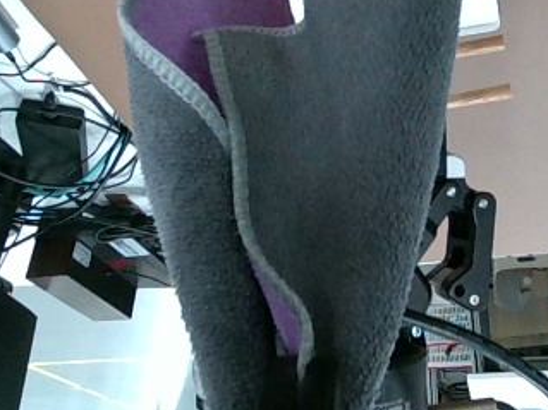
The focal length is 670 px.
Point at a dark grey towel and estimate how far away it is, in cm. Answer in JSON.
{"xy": [332, 100], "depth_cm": 17.6}
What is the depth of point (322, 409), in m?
0.132
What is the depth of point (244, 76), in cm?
17.3
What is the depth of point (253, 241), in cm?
16.0
